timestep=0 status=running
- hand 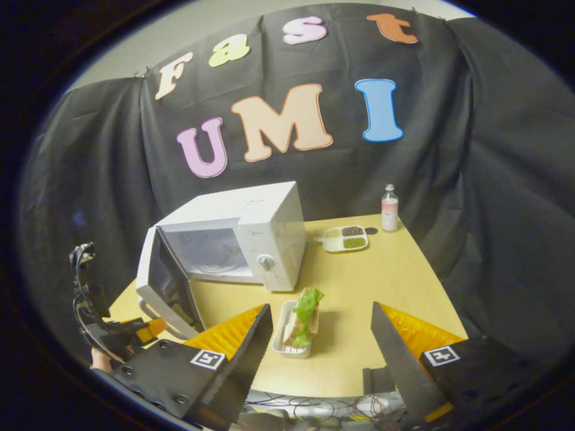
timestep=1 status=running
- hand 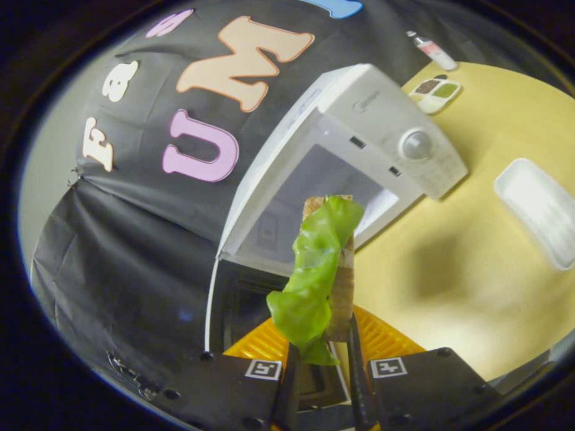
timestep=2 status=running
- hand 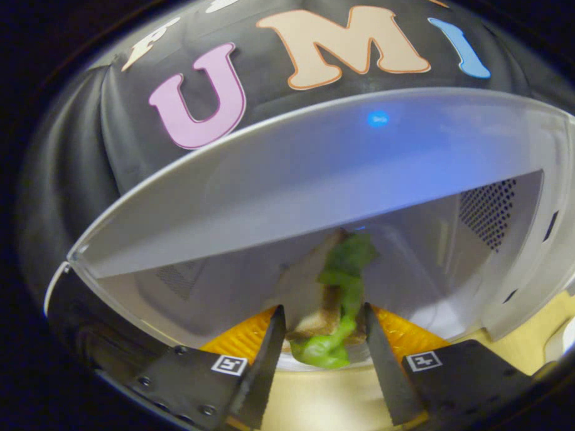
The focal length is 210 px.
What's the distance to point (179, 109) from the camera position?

Close to 423 mm.

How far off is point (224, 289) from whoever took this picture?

263 mm, roughly.

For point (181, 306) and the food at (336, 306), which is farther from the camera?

Point (181, 306) is the more distant one.

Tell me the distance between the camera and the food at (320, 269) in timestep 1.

Close to 99 mm.

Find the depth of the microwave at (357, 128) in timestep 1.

I'd say 186 mm.

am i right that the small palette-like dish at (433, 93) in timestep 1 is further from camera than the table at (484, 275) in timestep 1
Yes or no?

yes

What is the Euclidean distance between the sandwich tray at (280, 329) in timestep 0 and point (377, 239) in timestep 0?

That's roughly 469 mm.

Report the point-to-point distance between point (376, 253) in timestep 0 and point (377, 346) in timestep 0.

About 348 mm, straight-line.

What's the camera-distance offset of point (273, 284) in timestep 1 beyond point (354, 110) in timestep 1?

Point (273, 284) in timestep 1 sits 209 mm further back.

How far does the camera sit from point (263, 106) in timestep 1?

About 543 mm from the camera.

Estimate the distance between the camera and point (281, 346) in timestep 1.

Roughly 79 mm.

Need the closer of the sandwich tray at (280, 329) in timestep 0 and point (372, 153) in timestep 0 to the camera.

Closer: the sandwich tray at (280, 329) in timestep 0

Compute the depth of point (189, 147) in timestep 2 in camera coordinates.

Estimated at 486 mm.

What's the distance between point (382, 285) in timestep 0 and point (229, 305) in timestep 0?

They're about 425 mm apart.

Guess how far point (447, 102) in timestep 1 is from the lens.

Point (447, 102) in timestep 1 sits about 281 mm away.

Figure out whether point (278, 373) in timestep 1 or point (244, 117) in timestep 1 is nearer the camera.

point (278, 373) in timestep 1

